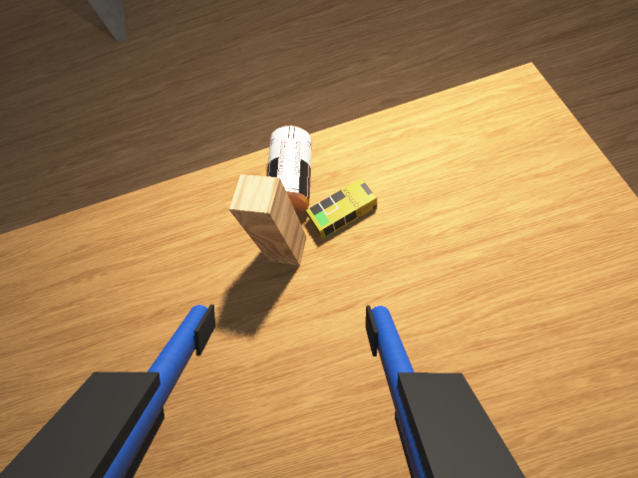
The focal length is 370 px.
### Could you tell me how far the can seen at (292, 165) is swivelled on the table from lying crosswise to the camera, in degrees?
88°

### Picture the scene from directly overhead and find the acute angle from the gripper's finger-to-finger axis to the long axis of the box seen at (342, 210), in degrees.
30°

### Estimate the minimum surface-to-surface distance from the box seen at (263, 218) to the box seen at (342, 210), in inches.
0.7 inches

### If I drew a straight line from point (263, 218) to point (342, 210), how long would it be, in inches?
6.1 inches

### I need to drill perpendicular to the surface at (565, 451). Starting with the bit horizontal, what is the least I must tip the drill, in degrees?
90°

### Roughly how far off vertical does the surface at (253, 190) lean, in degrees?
90°

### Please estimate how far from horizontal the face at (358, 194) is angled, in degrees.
0°

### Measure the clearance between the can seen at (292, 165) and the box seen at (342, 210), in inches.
0.2 inches

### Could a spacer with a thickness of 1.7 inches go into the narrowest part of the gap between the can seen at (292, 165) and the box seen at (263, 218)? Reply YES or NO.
NO

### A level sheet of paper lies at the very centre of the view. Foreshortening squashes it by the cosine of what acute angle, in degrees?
26°

